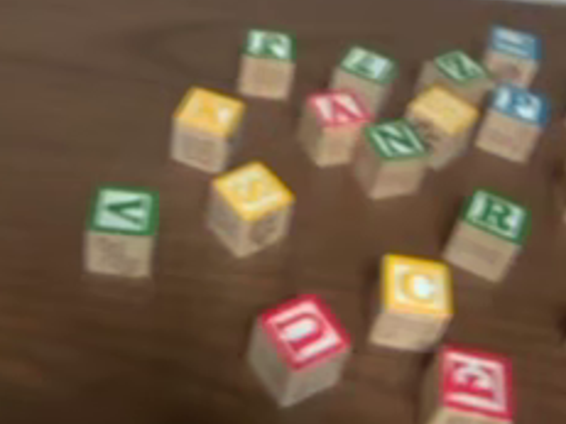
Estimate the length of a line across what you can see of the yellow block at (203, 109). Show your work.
Real size ≈ 3.4 cm
Edges: (181, 102), (239, 122)
Apparent size = √((239 − 181)² + (122 − 102)²) = 61 px
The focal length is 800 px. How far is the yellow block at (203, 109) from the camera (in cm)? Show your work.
Distance from the camera = focal length × real size / apparent size = 800 × 3.4 / 61 = 44.6 cm
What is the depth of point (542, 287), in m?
0.403
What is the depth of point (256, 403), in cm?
34.1
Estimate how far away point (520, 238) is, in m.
0.386
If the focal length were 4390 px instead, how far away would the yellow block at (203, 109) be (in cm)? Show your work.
Distance from the camera = focal length × real size / apparent size = 4390 × 3.4 / 61 = 244.7 cm
